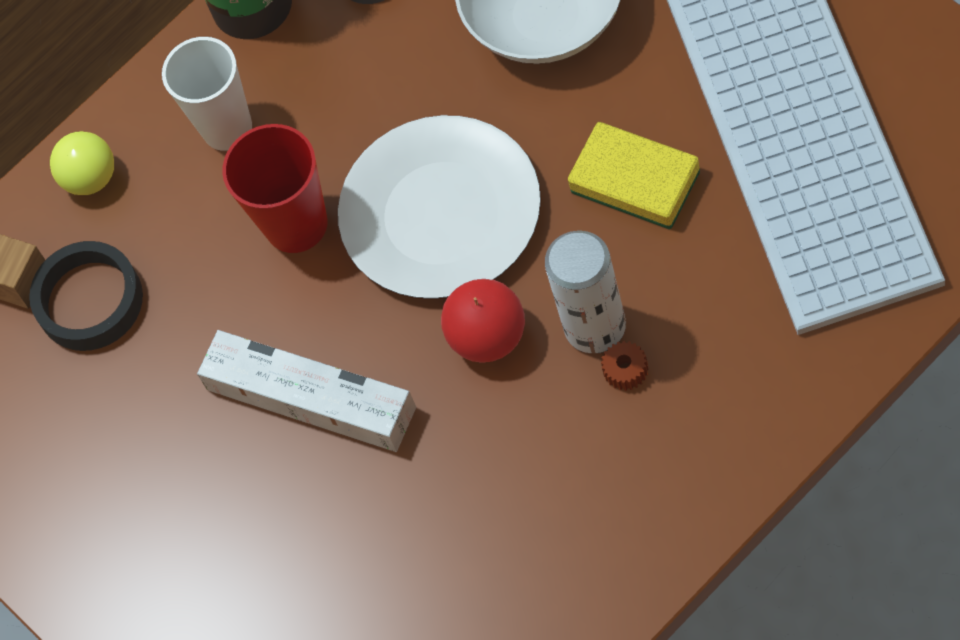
From the lens, the cup at pixel (x=272, y=179) is about 2.4 m away.
Comparing the point at (x=948, y=415) with the can at pixel (x=585, y=291), the nearer to the camera is the can at pixel (x=585, y=291).
In this image, the depth of the point at (x=832, y=245) is roughly 2.3 m.
Seen from the camera, the box at pixel (x=307, y=390) lies at a depth of 2.3 m.
Of the two, the point at (x=304, y=266) and the point at (x=6, y=164), the farther is the point at (x=6, y=164).
The cup at pixel (x=272, y=179) and the box at pixel (x=307, y=390) sit about 0.2 m from each other.
Looking through the camera, the point at (x=220, y=379) is about 2.3 m away.
